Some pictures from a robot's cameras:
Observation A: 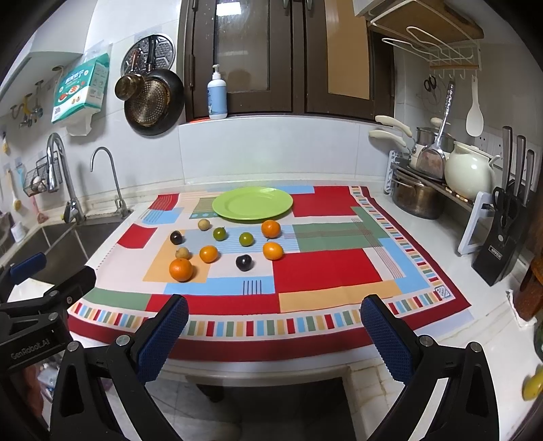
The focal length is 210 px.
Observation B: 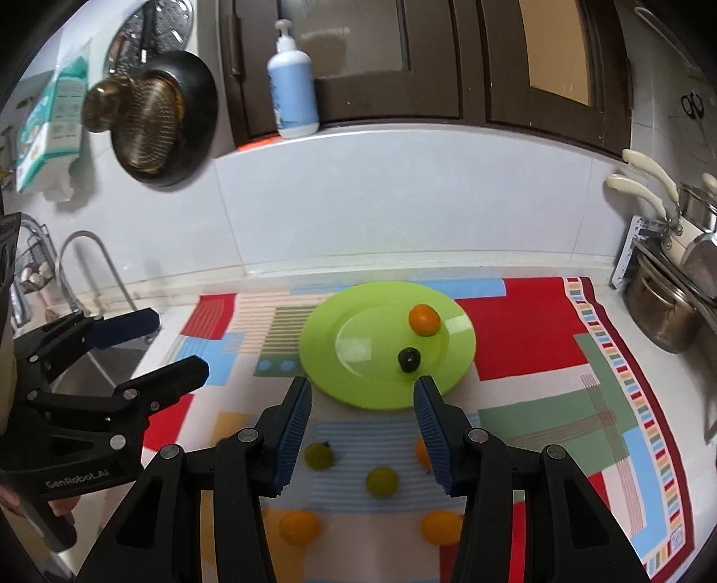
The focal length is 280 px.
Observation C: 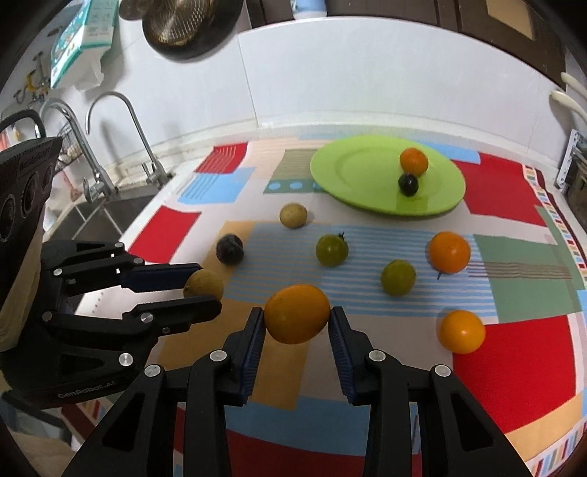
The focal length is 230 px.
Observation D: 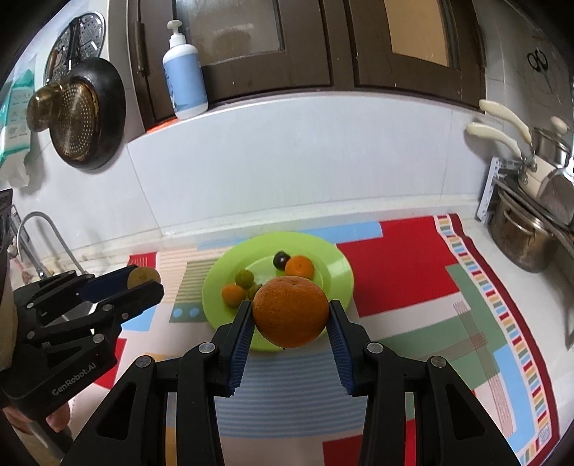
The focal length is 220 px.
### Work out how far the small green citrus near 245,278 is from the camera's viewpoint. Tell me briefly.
Around 12 inches.

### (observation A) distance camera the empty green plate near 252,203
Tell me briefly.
Somewhere near 23 inches.

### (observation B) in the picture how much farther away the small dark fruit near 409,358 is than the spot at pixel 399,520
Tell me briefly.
4 inches farther.

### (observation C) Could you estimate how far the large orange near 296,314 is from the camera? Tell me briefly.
Close to 4 inches.

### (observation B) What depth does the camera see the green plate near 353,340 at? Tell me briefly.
Somewhere near 14 inches.

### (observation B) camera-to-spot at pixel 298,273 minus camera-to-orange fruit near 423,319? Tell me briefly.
Estimated 4 inches.

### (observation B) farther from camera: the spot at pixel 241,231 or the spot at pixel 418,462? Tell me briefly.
Looks like the spot at pixel 241,231.

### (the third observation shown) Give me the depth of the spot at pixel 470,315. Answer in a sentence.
I'd say 5 inches.

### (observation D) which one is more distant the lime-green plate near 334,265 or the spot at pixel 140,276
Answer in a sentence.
That would be the lime-green plate near 334,265.

